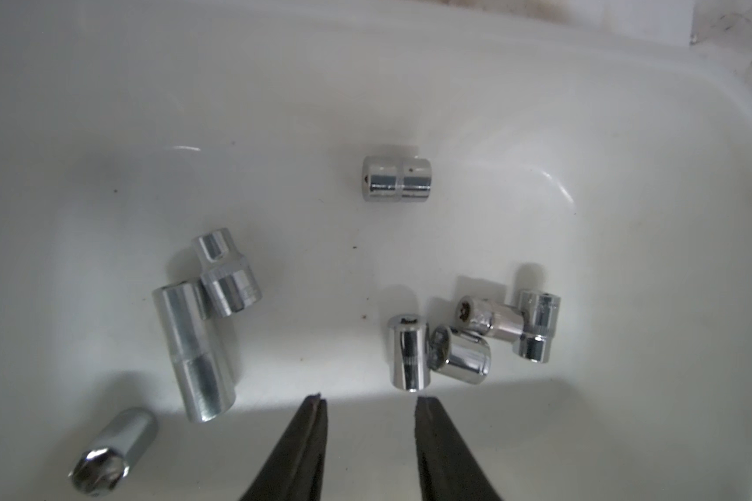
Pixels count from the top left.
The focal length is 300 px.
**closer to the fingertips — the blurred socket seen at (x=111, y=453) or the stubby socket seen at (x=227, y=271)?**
The stubby socket

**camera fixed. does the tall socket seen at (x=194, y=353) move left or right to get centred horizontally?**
Right

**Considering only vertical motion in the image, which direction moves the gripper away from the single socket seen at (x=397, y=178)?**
Down

